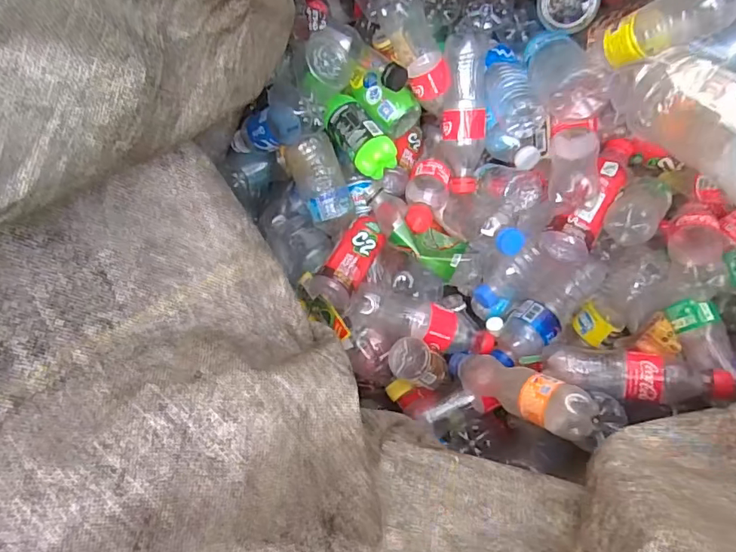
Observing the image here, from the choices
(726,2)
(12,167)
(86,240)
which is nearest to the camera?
(12,167)

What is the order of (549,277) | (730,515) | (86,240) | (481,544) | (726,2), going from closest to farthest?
(730,515) < (86,240) < (481,544) < (726,2) < (549,277)

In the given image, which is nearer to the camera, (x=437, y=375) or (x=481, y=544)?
(x=481, y=544)

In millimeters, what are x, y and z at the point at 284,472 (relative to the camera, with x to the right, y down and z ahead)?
(-65, 152, 404)

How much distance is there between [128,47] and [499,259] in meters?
0.477

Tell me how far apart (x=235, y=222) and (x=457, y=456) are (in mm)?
302

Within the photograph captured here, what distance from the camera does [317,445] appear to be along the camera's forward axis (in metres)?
0.418

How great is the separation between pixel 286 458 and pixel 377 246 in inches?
12.69

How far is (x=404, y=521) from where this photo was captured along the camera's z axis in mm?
466

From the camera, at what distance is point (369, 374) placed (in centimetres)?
71.7

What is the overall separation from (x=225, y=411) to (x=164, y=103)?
231mm

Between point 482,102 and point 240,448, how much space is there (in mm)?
497

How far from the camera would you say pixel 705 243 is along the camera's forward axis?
61.7 centimetres

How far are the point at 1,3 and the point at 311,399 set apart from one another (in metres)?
0.323

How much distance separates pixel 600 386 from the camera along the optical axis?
1.925 ft

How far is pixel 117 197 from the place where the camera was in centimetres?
41.9

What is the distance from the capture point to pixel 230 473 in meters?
0.382

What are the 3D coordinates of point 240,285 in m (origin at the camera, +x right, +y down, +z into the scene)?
(-0.119, 0.009, 0.485)

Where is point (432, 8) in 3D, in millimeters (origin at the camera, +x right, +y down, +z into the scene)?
(79, -329, 643)

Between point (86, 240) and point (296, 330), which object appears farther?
point (296, 330)

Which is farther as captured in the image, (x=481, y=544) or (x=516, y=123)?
(x=516, y=123)

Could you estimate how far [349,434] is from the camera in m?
0.431

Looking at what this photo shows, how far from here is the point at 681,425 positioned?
436mm
